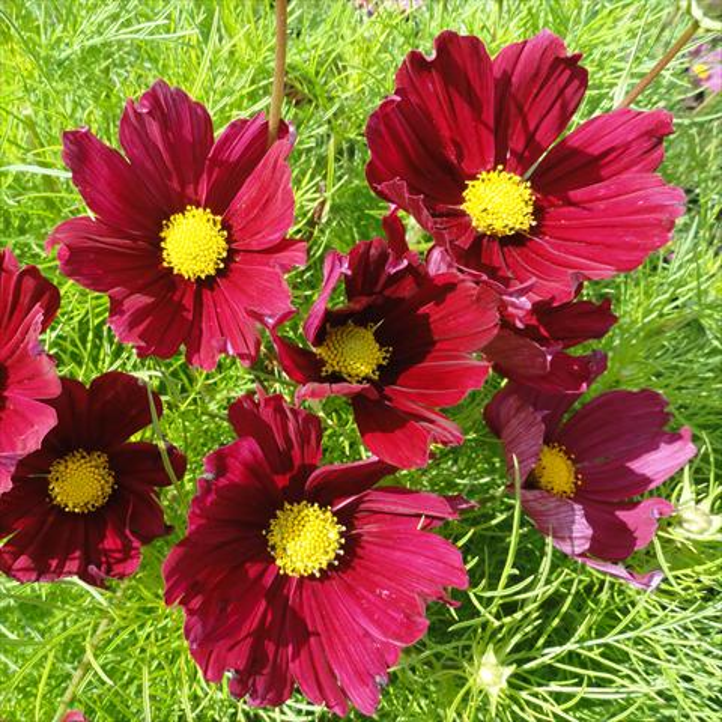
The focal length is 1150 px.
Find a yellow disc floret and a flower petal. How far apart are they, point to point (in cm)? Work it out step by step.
Yellow disc floret: at (304, 539), depth ≈ 26.2 cm
Flower petal: at (534, 98), depth ≈ 27.8 cm
Offset across the image ≈ 11.7 cm
Depth offset = 27.8 - 26.2 = 1.6 cm
Distance = √(offset across the image² + depth offset²) = √(11.7² + 1.6²) = 11.8 cm
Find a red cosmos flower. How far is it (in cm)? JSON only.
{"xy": [306, 564], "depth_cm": 26.0}
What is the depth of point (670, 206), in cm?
26.4
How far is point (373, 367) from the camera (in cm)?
26.2
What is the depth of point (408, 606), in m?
0.252
